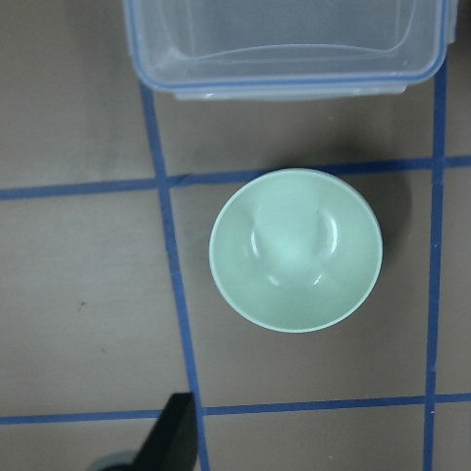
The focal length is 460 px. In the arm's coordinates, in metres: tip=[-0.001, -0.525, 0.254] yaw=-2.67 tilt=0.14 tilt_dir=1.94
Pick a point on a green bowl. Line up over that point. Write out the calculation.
Green bowl: pixel (294, 244)
Going straight down, the gripper lands at: (315, 230)
Offset right in the picture ≈ -0.019 m
Offset up in the picture ≈ -0.013 m
Picture right, in the arm's axes = (cos(yaw), sin(yaw)) = (cos(-2.67), sin(-2.67)) = (-0.891, -0.454)
Picture up, in the arm's axes = (-sin(yaw), cos(yaw)) = (0.454, -0.891)
Move = offset right * picture right + offset up * picture up = -0.019 * (-0.891, -0.454) + (-0.013) * (0.454, -0.891) = (0.011, 0.020) m
Target = tip + move = (-0.001, -0.525) + (0.011, 0.020) = (0.010, -0.505) m
Distance to move = sqrt(0.011^2 + 0.020^2) = 0.023 m
Already lined up (within 0.02 m)? 0.023 >= 0.02, so no
